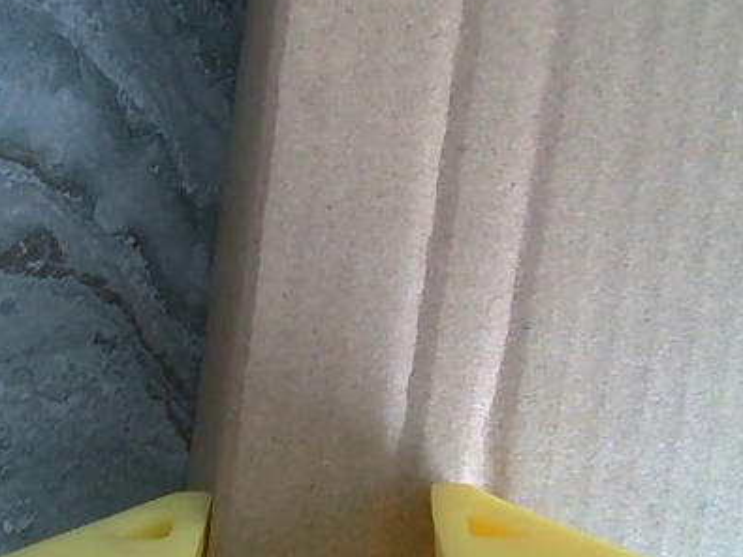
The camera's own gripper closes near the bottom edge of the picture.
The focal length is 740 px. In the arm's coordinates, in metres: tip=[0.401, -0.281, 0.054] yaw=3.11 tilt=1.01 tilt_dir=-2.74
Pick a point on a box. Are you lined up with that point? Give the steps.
Box: at (634, 181)
Where the gripper would land if lowered straight down: (314, 534)
Offset right in the image: about 0.046 m
Offset up in the image: about 0.044 m
Image right, in the arm's axes = (cos(yaw), sin(yaw)) = (cos(3.11), sin(3.11)) = (-1.000, 0.032)
Image up, in the arm's axes = (-sin(yaw), cos(yaw)) = (-0.032, -1.000)
Move = offset right * image right + offset up * image up = 0.046 * (-1.000, 0.032) + 0.044 * (-0.032, -1.000) = (-0.047, -0.043) m
Target = tip + move = (0.401, -0.281) + (-0.047, -0.043) = (0.354, -0.324) m
Distance to move = sqrt((-0.047)^2 + (-0.043)^2) = 0.064 m
Lined up (within 0.02 m)? 0.064 >= 0.02, so no
